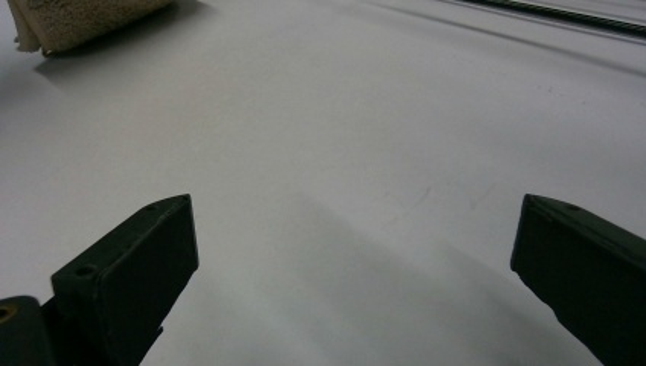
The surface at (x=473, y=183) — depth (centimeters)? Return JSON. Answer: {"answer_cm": 13.8}
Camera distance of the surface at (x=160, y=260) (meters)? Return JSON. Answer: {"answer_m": 0.072}
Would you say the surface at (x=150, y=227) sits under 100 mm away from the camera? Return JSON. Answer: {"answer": true}
